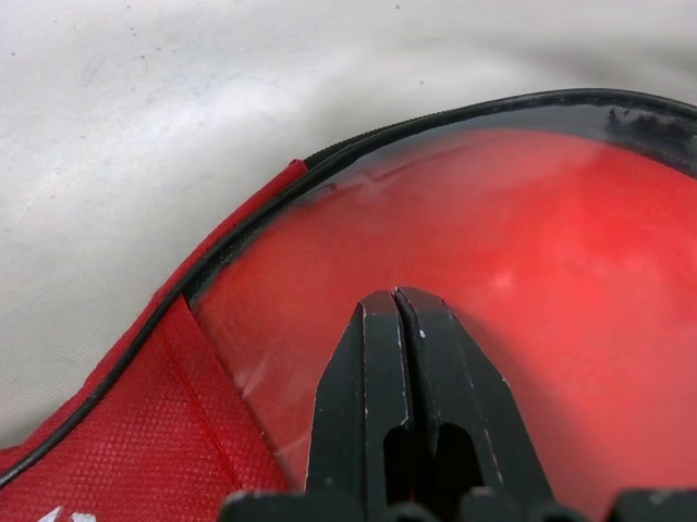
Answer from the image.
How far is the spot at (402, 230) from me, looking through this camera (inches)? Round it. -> 5 in
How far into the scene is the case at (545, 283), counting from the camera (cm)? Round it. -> 11 cm
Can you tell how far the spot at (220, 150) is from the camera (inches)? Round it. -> 6 in
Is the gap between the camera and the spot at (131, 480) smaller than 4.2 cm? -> no
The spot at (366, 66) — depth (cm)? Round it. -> 17 cm
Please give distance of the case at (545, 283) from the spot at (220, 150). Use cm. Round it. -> 11 cm
